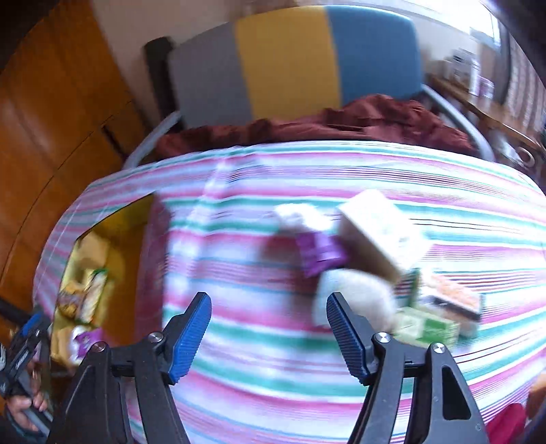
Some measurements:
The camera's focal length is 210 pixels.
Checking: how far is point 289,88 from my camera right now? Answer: Around 685 mm.
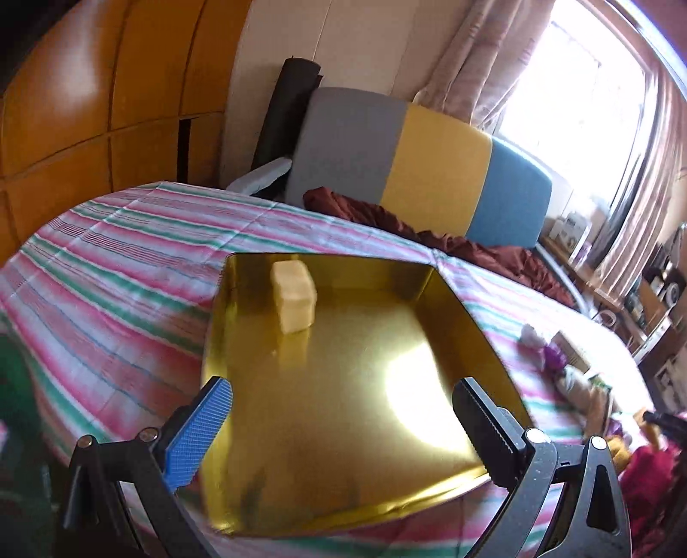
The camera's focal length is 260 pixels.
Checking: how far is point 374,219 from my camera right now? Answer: Around 612 mm.
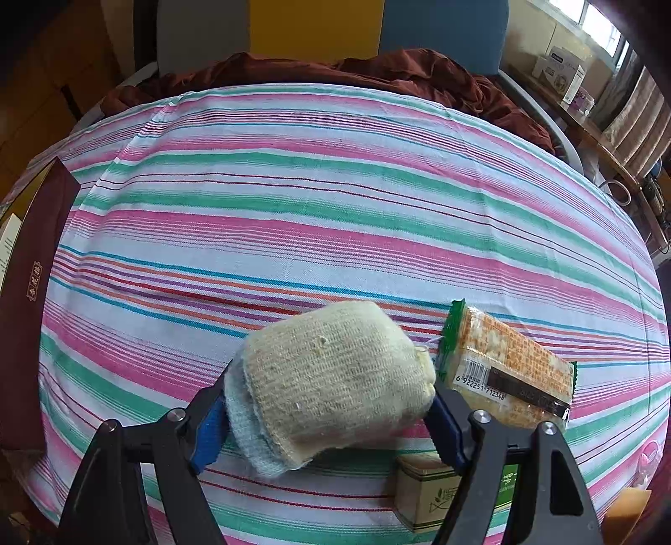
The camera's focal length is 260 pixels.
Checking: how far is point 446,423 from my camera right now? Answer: Around 74 mm.
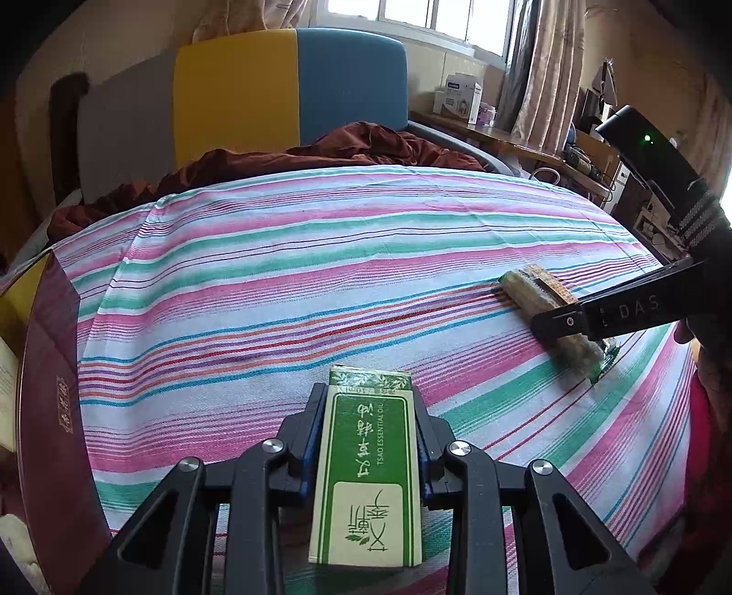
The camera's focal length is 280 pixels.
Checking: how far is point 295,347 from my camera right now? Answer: Around 141 mm.
